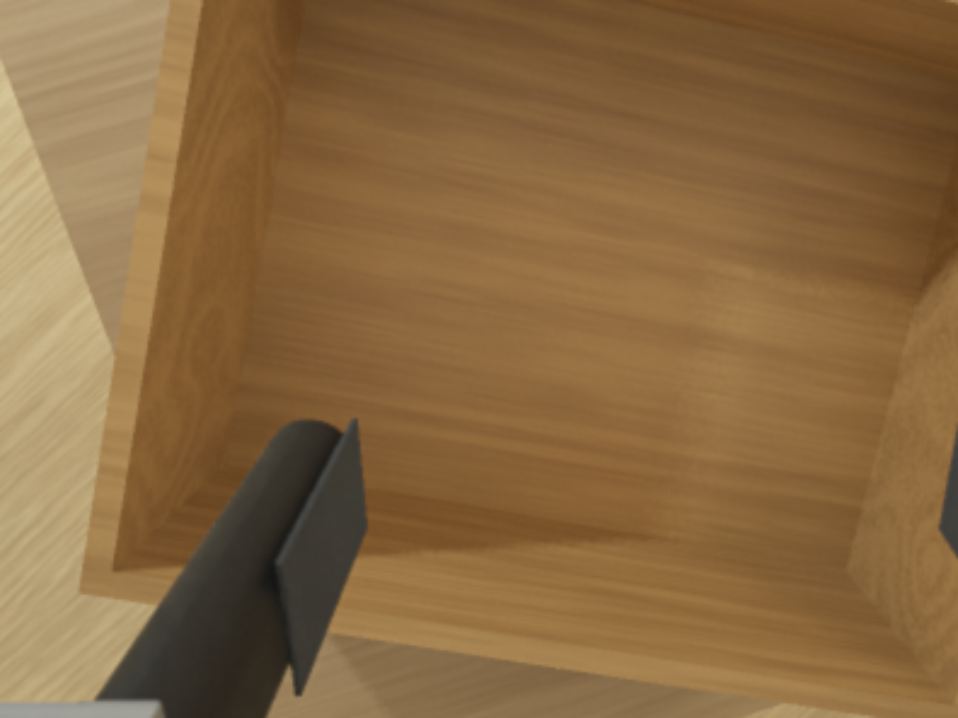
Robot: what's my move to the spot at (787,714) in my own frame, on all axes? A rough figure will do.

right: 7 cm, down: 22 cm, forward: 16 cm

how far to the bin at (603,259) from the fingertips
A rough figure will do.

around 19 cm

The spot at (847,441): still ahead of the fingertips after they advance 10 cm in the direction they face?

yes

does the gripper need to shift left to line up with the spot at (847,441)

no

